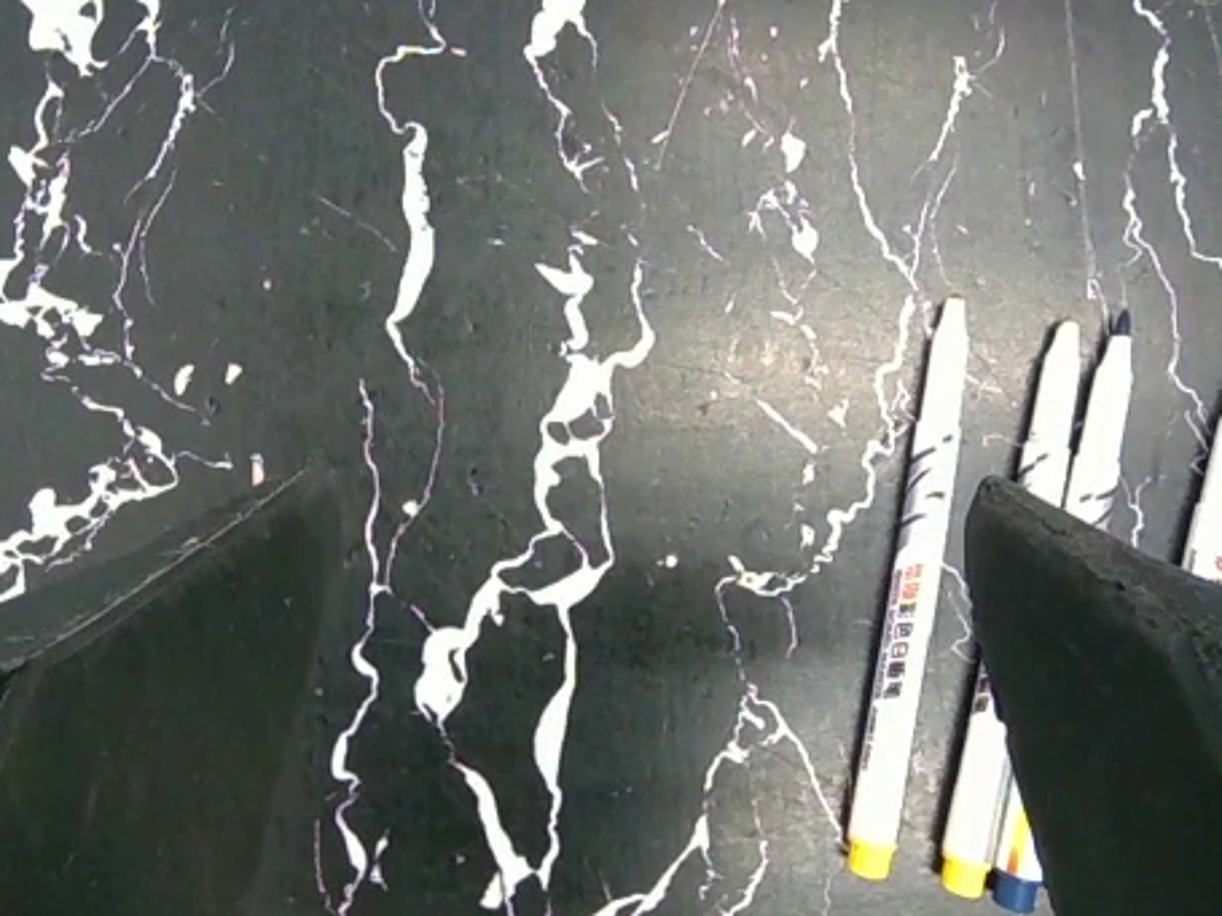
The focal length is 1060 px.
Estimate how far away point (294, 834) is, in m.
0.234
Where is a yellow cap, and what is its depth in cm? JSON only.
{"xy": [868, 860], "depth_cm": 22.4}
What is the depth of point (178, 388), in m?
0.247
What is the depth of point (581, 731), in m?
0.237
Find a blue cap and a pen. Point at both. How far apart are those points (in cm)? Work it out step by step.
Blue cap: at (1011, 893), depth ≈ 22.7 cm
Pen: at (879, 788), depth ≈ 22.6 cm
Offset in the image plane ≈ 3.7 cm
Depth offset = 22.7 − 22.6 = 0.1 cm
Distance = √(offset in the image plane² + depth offset²) = √(3.7² + 0.1²) = 3.7 cm
